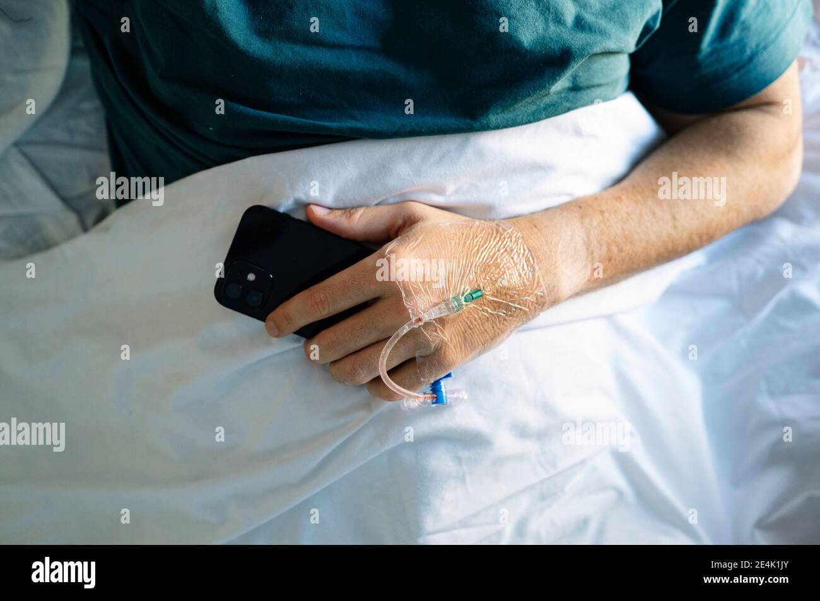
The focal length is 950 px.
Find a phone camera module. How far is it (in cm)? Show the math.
Position in the image: (248, 285)
Edge pixels: (231, 264), (264, 305)
Size in pixels = sqrt((264 - 231)**2 + (305 - 264)**2) = 53 px
Real size ~ 3.5 cm
Distance from the camera = focal length * real size / size in pixels = 950 * 3.5 / 53 = 62.7 cm
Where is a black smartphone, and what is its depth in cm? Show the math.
Position in the image: (282, 264)
Edge pixels: (216, 280), (372, 251)
Size in pixels = sqrt((372 - 216)**2 + (280 - 251)**2) = 159 px
Real size ~ 10.3 cm
Distance from the camera = focal length * real size / size in pixels = 950 * 10.3 / 159 = 61.5 cm
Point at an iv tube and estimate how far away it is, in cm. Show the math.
Position in the image: (417, 322)
Edge pixels: (387, 387), (476, 288)
Size in pixels = sqrt((476 - 387)**2 + (387 - 288)**2) = 133 px
Real size ~ 8.6 cm
Distance from the camera = focal length * real size / size in pixels = 950 * 8.6 / 133 = 61.4 cm
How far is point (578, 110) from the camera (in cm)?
67.2
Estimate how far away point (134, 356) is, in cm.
65.1
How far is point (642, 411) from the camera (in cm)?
69.9
